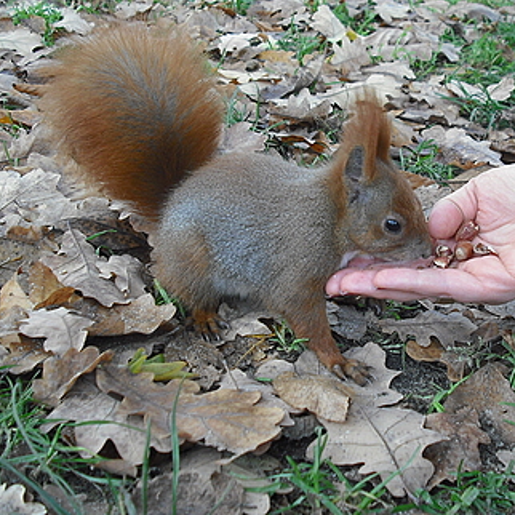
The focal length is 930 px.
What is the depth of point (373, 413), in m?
0.481
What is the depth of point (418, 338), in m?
0.544
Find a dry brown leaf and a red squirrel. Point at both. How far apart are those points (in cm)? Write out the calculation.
Dry brown leaf: pixel (194, 410), depth ≈ 45.7 cm
Red squirrel: pixel (229, 194), depth ≈ 56.7 cm
Difference across the image ≈ 10.7 cm
Depth difference = 56.7 − 45.7 = 11.0 cm
Distance = √(difference across the image² + depth difference²) = √(10.7² + 11.0²) = 15.3 cm
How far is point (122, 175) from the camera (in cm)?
57.1
